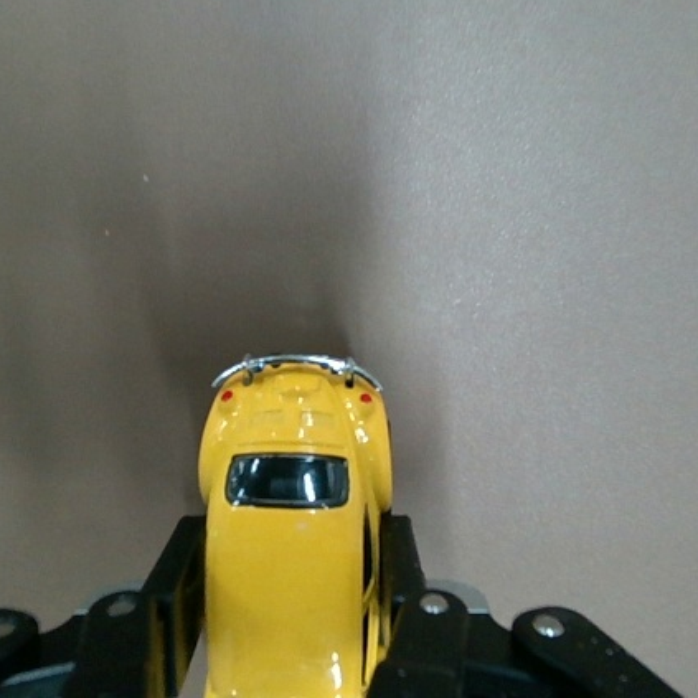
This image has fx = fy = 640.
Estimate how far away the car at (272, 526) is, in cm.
13.8
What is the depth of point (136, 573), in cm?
19.6
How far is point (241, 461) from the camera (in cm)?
13.4
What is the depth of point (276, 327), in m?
0.181
